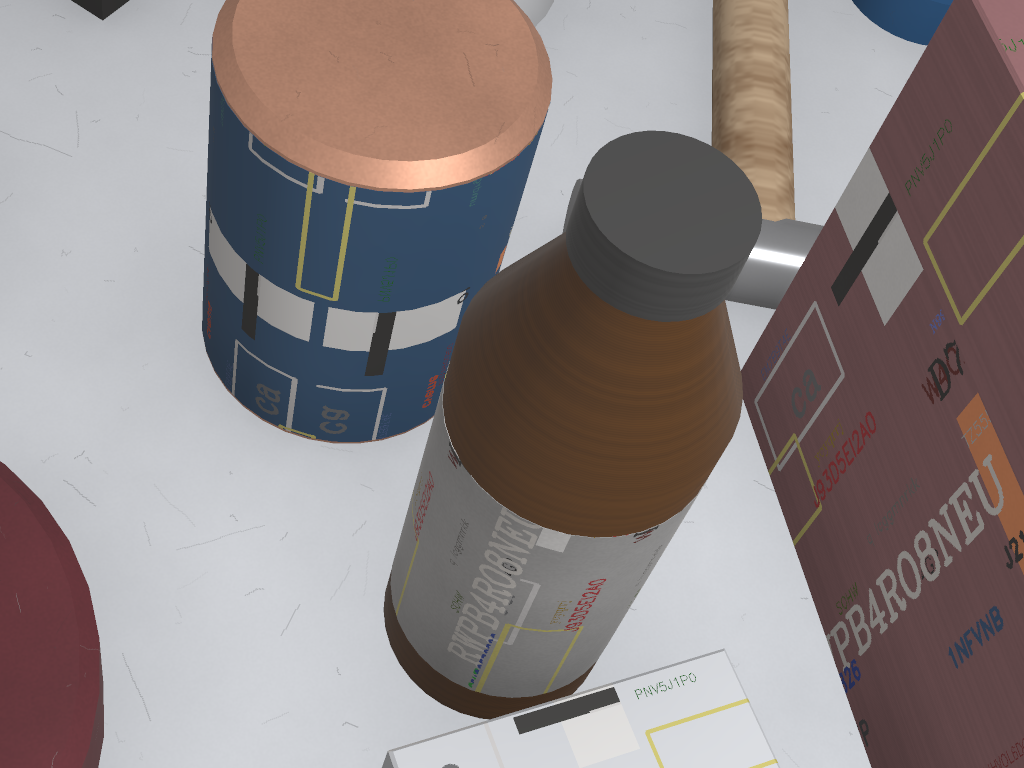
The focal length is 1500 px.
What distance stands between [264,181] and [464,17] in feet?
0.193

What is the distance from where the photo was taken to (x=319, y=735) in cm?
34.9

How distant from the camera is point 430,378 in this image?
37.6 centimetres

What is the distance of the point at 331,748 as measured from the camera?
348 mm

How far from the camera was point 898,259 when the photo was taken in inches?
13.35

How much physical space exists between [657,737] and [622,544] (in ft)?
0.227

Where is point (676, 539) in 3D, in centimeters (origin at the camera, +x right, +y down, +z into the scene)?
(4.4, 4.1, 39.7)

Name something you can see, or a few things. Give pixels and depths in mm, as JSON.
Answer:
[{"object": "bottle", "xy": [574, 430], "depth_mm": 261}]

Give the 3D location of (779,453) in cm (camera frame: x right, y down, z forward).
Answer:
(7.2, 1.9, 40.5)

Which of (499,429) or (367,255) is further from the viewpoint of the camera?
(367,255)

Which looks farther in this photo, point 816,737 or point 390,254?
point 816,737

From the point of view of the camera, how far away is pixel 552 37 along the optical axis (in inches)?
19.37

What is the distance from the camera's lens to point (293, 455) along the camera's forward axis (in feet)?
1.274

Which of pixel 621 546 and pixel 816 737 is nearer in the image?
pixel 621 546

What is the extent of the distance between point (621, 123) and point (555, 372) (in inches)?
9.23

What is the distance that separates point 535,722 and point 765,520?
105 mm

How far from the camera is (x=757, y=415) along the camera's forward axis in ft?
1.367

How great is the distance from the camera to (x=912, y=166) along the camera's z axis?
1.084 feet
